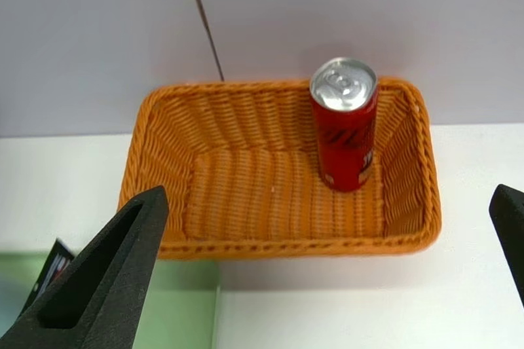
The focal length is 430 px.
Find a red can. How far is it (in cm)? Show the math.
Pixel: (345, 130)
Edges: (316, 124), (375, 124)
Apparent size = 375 - 316 = 59 px
True size ≈ 5.2 cm
Distance = focal length × true size / apparent size = 430 × 5.2 / 59 = 37.9 cm
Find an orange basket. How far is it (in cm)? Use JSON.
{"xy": [261, 188], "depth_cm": 48.8}
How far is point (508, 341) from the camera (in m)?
0.407
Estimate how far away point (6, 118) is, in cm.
52.1
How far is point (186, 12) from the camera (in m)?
0.383
